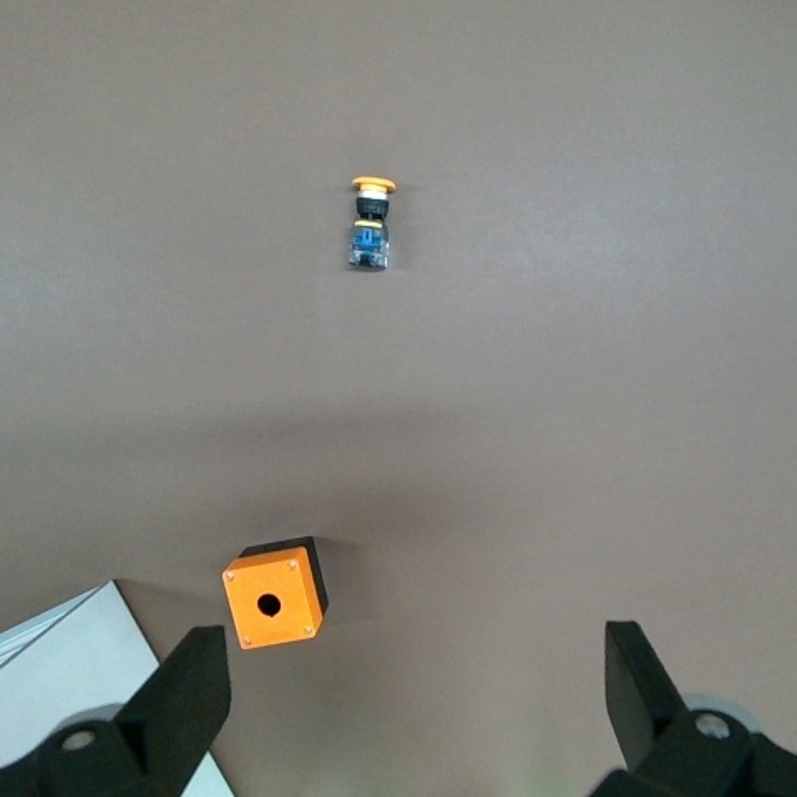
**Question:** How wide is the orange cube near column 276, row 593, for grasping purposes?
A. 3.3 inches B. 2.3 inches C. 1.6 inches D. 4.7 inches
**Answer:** A.

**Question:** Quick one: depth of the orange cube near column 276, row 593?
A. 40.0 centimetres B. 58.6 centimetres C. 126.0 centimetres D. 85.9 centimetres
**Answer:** B.

